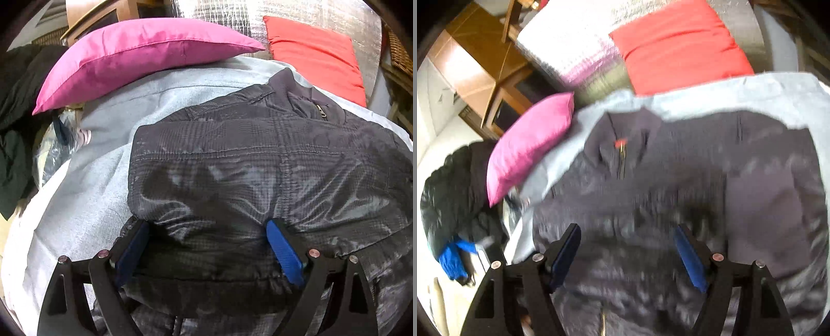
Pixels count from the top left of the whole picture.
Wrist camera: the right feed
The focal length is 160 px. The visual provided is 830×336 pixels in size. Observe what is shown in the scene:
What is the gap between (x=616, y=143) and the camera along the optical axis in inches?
11.89

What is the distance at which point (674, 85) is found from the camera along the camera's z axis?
0.37 meters

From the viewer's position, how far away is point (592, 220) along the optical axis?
20.5 cm

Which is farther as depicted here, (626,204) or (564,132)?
(564,132)

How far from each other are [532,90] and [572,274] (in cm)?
82.3

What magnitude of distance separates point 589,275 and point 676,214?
0.400 feet

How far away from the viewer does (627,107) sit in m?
0.35

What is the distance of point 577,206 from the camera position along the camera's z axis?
24.2cm

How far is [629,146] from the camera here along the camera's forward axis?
0.28m

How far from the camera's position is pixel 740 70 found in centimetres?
27.6

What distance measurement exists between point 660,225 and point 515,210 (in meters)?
0.59

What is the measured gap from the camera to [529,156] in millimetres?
367

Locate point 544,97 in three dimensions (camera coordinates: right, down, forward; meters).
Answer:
(-0.426, -0.424, 0.675)

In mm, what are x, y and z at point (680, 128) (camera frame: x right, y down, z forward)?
(83, -77, 226)

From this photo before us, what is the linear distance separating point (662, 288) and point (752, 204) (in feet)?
0.36

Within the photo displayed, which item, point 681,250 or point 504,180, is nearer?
point 681,250

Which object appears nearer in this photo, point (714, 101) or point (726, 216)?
point (726, 216)
